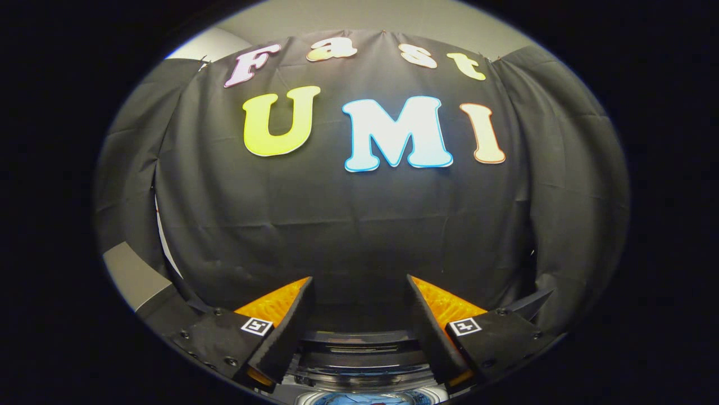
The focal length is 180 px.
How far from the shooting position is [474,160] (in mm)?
545

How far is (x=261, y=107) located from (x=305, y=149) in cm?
30.2

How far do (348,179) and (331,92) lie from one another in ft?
1.281

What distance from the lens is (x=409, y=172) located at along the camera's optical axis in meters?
0.557

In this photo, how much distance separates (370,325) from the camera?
2.114 feet

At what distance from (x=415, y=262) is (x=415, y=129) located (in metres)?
0.518

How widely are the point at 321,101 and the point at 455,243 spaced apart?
759 mm

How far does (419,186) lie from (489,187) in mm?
284

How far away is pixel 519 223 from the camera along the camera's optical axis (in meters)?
0.557

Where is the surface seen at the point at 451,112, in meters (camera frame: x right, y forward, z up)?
(0.324, 0.527, 0.411)

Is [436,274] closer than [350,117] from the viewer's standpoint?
No

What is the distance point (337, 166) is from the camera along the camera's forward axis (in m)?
0.569

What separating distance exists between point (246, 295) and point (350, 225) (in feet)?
1.948

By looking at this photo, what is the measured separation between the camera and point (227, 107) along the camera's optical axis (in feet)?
1.587

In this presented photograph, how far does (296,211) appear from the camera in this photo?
588 mm

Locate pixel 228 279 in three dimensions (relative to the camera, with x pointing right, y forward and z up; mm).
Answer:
(-580, 574, -338)

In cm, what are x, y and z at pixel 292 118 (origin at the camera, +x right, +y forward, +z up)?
(-25.4, 54.6, 37.8)

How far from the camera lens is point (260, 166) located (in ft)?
1.838

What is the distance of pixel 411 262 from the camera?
23.59 inches
